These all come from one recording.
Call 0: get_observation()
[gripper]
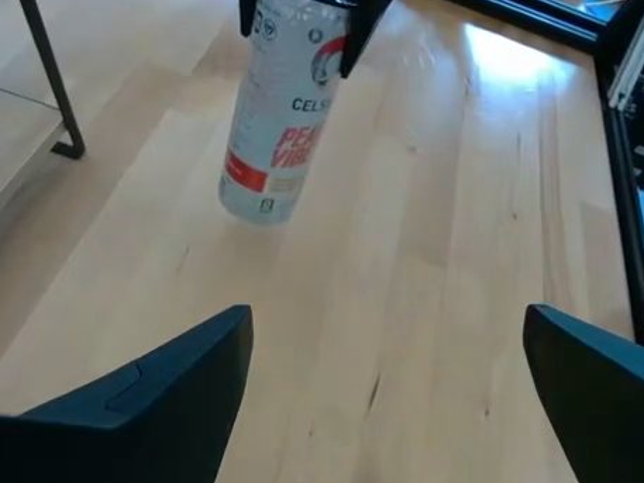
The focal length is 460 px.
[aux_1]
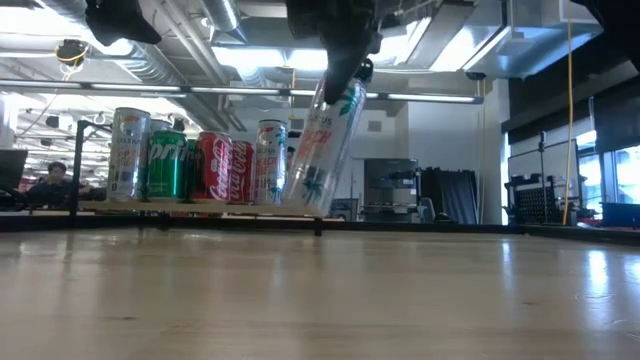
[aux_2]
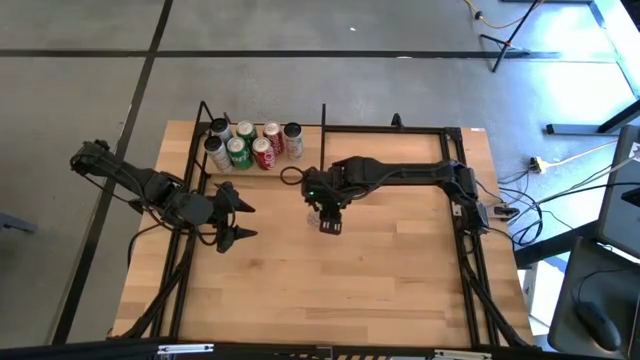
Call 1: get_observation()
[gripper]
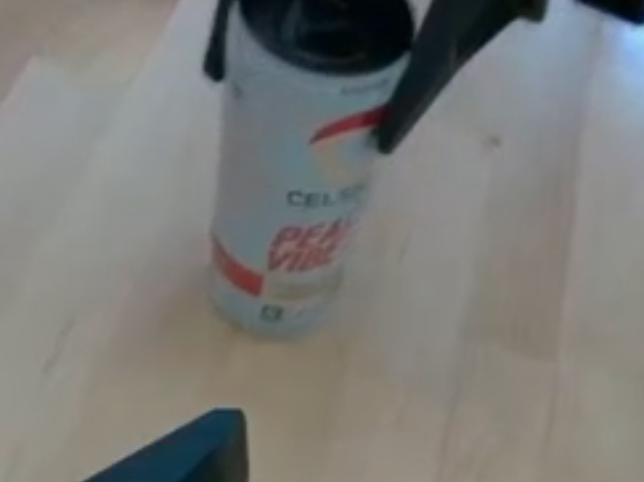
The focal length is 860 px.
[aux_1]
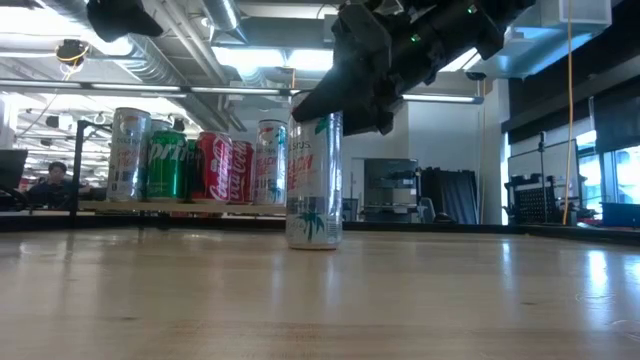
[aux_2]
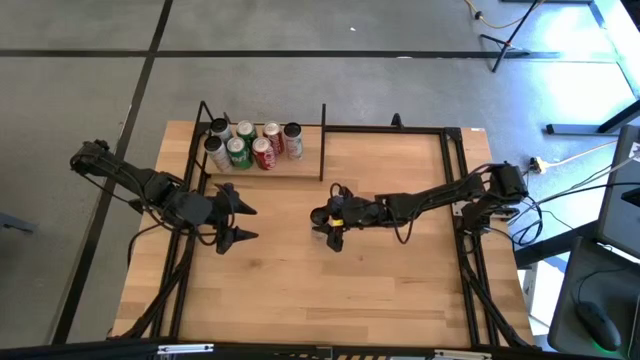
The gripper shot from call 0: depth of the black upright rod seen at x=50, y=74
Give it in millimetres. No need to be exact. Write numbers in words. Three hundred eight millimetres.
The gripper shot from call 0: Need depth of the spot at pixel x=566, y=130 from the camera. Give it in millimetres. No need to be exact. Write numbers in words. Five hundred thirty-eight millimetres.
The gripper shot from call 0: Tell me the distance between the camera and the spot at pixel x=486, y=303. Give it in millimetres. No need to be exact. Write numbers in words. Three hundred eighty-seven millimetres.
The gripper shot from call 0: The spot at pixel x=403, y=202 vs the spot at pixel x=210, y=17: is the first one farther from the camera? No.
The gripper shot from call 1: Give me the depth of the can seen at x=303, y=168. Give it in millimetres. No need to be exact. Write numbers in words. Two hundred eighty-three millimetres.
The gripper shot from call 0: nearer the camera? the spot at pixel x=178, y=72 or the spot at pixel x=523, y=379 The spot at pixel x=523, y=379.
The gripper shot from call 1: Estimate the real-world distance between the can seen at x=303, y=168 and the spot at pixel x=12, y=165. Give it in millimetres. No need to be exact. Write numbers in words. One hundred seventy-six millimetres.
